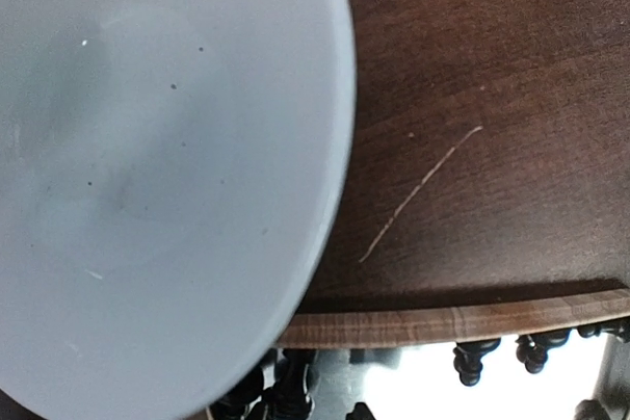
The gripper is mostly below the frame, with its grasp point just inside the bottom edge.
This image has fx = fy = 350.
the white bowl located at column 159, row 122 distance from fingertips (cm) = 9.8
